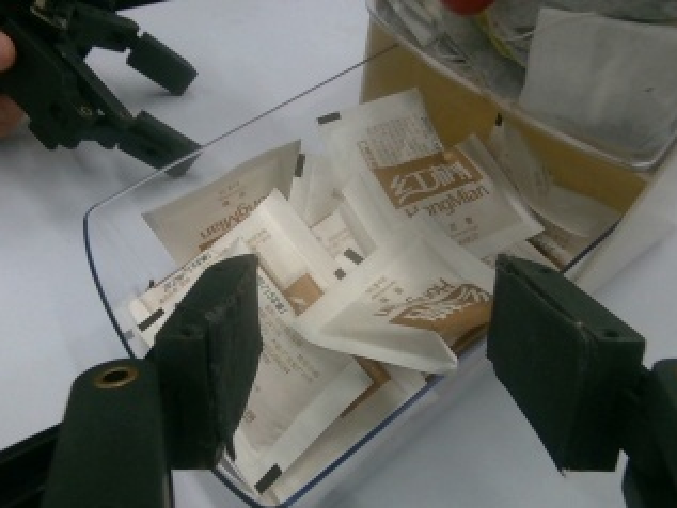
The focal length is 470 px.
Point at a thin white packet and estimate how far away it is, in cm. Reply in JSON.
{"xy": [199, 216], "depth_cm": 18.6}
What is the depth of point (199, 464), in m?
0.072
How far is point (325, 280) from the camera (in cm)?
15.8
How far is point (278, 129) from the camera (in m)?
0.193
